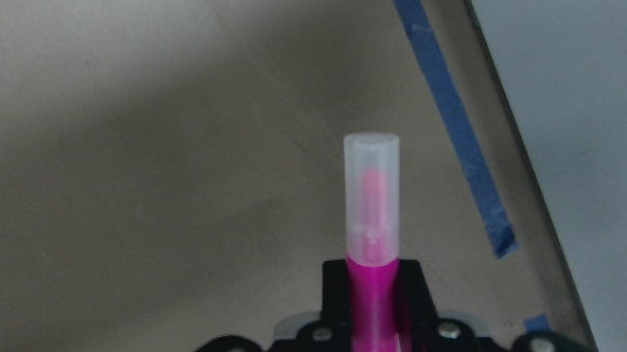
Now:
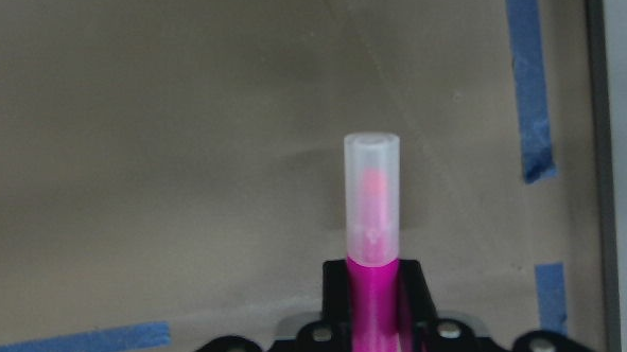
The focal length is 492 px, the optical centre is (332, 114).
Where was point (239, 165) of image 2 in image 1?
[271, 290]
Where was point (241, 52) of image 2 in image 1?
[254, 205]
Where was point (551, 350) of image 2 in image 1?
on the gripper
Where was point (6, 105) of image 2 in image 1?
[87, 281]
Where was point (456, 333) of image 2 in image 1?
on the gripper
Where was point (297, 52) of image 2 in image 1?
[297, 196]
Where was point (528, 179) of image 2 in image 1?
[499, 254]
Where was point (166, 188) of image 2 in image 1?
[218, 319]
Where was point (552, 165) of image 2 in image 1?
[515, 240]
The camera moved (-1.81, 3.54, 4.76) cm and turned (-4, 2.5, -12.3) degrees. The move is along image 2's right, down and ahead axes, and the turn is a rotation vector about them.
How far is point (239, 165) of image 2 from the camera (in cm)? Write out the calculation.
Match in image 1: (271, 290)
Lens distortion: small
Corrected for the turn = (271, 290) rotated by (4, -2.5, 12.3) degrees = (219, 235)
Shift in y = 235 - 165 = 70 px
Pixels from centre = 235 - 114 = 121 px
Depth = (focal length × move down - pixels from centre × move ahead) / shift = (492 × 3.54 - 121 × 4.76) / 70 = (1741.68 - 575.96) / 70 = 1165.72 / 70 = 16.7 cm
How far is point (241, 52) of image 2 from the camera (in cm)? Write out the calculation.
Match in image 1: (254, 205)
Lens distortion: small
Corrected for the turn = (254, 205) rotated by (4, -2.5, 12.3) degrees = (219, 150)
Shift in y = 150 - 52 = 98 px
Pixels from centre = 150 - 114 = 36 px
Depth = (focal length × move down - pixels from centre × move ahead) / shift = (492 × 3.54 - 36 × 4.76) / 98 = (1741.68 - 171.36) / 98 = 1570.32 / 98 = 16.0 cm
